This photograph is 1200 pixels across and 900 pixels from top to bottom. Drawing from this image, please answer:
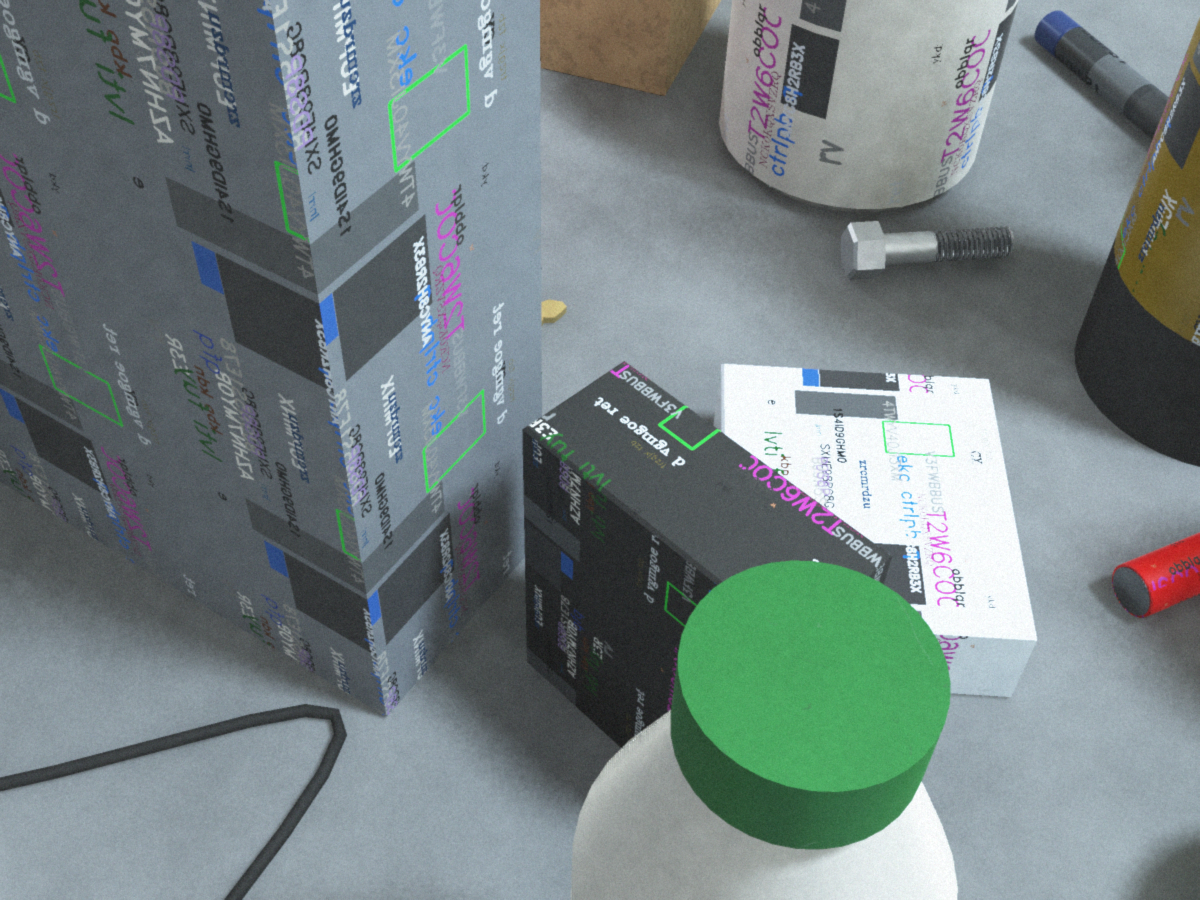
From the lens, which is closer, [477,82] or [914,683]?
[914,683]

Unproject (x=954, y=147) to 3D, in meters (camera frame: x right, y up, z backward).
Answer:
(0.113, 0.097, -0.447)

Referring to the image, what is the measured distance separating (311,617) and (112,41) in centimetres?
14.2

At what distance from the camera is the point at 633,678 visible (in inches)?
11.80

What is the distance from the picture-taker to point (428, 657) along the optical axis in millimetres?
334

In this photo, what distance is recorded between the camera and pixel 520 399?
1.040 ft

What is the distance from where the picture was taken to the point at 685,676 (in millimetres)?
153

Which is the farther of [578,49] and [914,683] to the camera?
[578,49]

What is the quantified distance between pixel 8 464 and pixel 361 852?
0.142 m

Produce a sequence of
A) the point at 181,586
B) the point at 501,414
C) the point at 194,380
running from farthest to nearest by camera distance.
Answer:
the point at 181,586
the point at 501,414
the point at 194,380

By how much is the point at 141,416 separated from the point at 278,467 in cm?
4.1

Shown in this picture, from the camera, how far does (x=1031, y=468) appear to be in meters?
0.387

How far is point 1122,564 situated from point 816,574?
0.711ft

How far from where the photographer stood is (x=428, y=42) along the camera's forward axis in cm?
22.7

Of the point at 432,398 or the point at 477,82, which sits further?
the point at 432,398

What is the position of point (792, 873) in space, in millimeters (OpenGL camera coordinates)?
(22, -48, -159)

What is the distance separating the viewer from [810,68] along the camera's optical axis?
422mm

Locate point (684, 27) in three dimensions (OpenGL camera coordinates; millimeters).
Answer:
(30, 152, -502)

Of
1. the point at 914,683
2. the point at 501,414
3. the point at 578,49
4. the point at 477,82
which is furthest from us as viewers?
the point at 578,49

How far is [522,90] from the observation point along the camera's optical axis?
259mm

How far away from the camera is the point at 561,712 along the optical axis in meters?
0.331

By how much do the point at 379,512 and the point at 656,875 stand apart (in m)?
0.129

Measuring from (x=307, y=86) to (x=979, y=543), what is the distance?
20.2 cm
